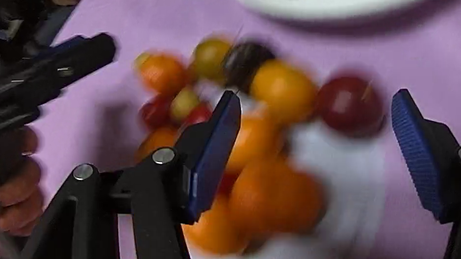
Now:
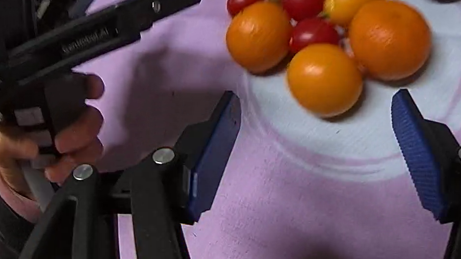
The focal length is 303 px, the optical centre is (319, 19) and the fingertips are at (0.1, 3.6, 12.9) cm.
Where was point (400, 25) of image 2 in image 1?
[281, 194]
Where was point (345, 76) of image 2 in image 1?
[227, 236]
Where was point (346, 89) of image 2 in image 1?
[230, 246]
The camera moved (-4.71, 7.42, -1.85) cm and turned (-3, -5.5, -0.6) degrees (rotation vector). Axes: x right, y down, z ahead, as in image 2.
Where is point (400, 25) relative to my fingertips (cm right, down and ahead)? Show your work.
In image 1: (281, 194)
Lens distortion: too large to triangulate
Depth by eye ≈ 14.4 cm
Right of the camera ≈ 4.0 cm
Down from the camera ≈ 0.3 cm
From the fingertips = (right, down, depth) − fingertips = (4.0, 0.3, 14.4) − (0.1, 3.6, 12.9) = (3.9, -3.3, 1.5) cm
Would the fingertips close on that exact spot? no
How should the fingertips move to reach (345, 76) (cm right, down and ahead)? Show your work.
In image 1: (227, 236)
Lens distortion: too large to triangulate
Depth by eye ≈ 14.4 cm
Right of the camera = (x − centre x) × depth ÷ focal length = (345 − 319) × 14.4 ÷ 303 = 1.2 cm
Down from the camera = (y − centre y) × depth ÷ focal length = (76 − 19) × 14.4 ÷ 303 = 2.7 cm
From the fingertips = (right, down, depth) − fingertips = (1.2, 2.7, 14.4) − (0.1, 3.6, 12.9) = (1.1, -0.9, 1.5) cm
Would the fingertips close on that exact spot? no
